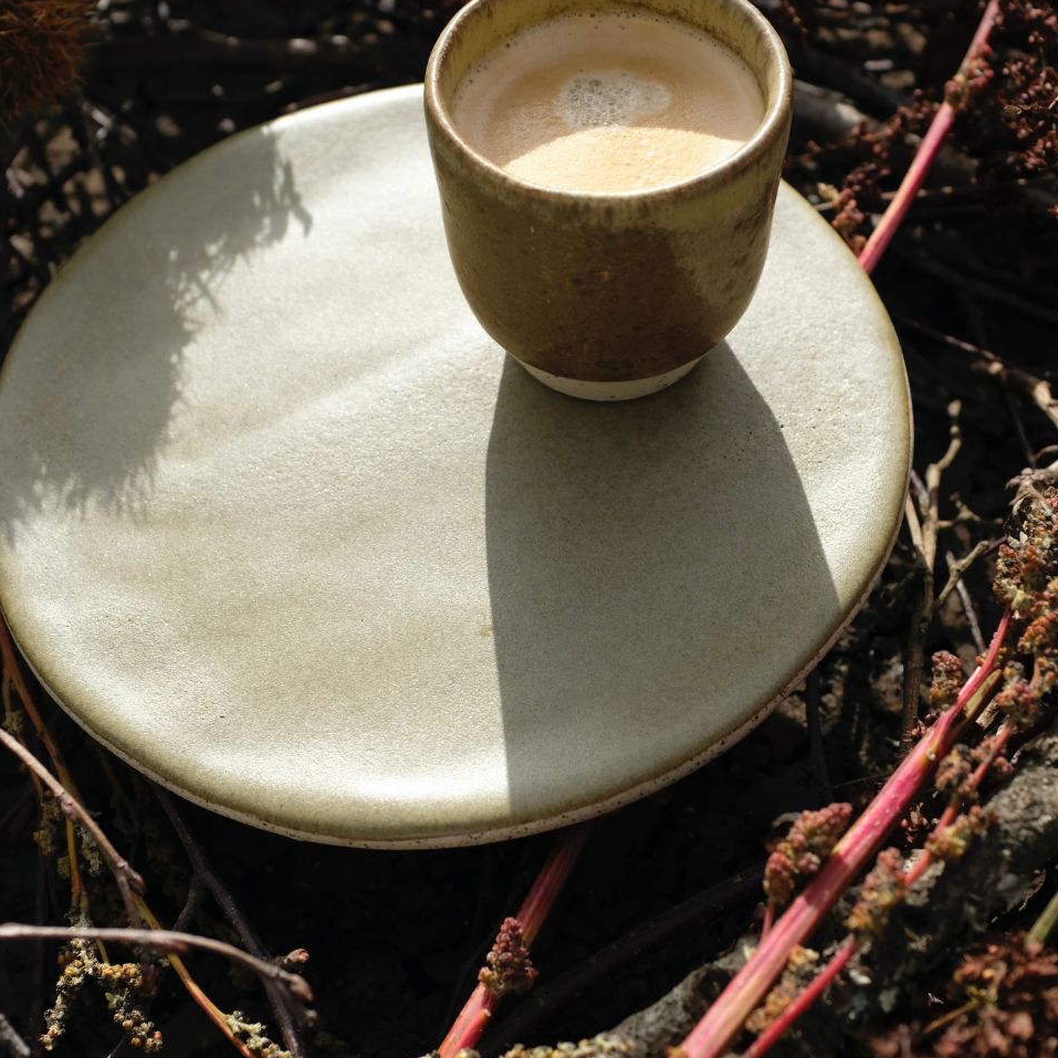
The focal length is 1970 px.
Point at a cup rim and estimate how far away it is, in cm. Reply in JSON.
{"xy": [629, 196], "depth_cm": 40.9}
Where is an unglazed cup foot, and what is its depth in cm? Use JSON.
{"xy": [611, 384], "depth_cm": 46.9}
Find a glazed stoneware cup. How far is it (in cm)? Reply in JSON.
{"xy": [607, 247], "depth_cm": 41.7}
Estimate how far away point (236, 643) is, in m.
0.459
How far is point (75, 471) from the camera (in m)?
0.489
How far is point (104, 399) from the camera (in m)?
0.501
